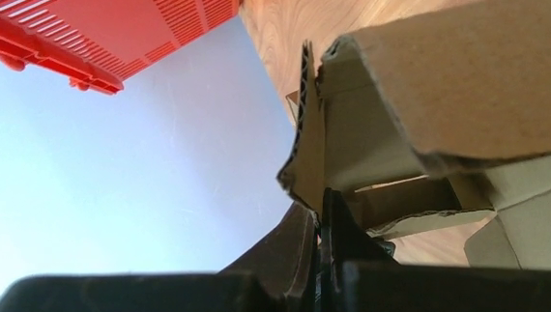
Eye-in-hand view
> Which sits further from the lens, pixel (178, 248) or pixel (103, 69)? Format: JSON
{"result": "pixel (178, 248)"}
> Depth reading at pixel (144, 80), in centimeters? Format: JSON
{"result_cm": 77.4}
> Compared with pixel (201, 123), is pixel (531, 131) closer to the camera? Format: JSON
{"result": true}
> Is the separation between pixel (218, 48) and the camera under 50 centimeters? Format: JSON
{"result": false}
> How far is it from pixel (218, 48) over to pixel (531, 131), in centimeters? Format: JSON
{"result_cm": 75.8}
> So how far is pixel (113, 228) from pixel (144, 80), in centimeters? Format: JSON
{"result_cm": 27.0}
